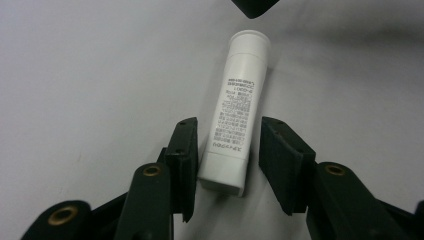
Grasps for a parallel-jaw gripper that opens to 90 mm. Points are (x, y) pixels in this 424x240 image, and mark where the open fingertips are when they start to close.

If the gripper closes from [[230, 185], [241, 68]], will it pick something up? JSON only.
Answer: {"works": false, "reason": "too_narrow"}

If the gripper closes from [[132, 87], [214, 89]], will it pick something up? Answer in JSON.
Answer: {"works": false, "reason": "misses"}

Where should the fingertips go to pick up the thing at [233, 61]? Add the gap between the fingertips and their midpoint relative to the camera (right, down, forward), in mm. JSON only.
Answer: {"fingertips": [[200, 102], [278, 113]], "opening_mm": 44, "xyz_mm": [15, -7, 123]}

